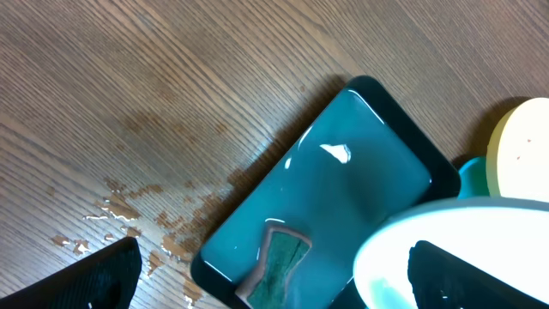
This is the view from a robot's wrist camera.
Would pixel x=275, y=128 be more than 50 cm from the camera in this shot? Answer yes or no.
no
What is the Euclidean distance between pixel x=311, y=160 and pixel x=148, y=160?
about 17.3 cm
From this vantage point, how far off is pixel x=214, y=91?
about 29.0 cm
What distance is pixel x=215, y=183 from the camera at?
about 29.9 cm
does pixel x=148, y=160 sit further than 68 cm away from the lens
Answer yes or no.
no
